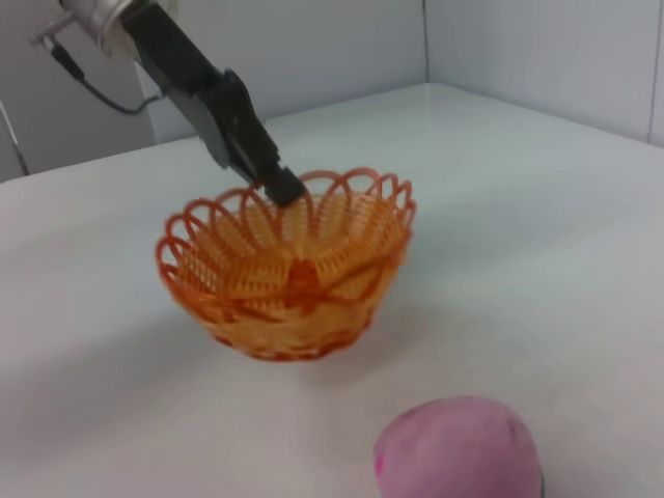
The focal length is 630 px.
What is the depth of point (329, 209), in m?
0.401
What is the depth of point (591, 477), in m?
0.259
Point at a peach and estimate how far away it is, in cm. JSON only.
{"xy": [459, 451], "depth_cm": 21.5}
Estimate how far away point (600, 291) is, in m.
0.375
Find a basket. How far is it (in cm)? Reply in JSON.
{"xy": [289, 270], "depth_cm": 39.1}
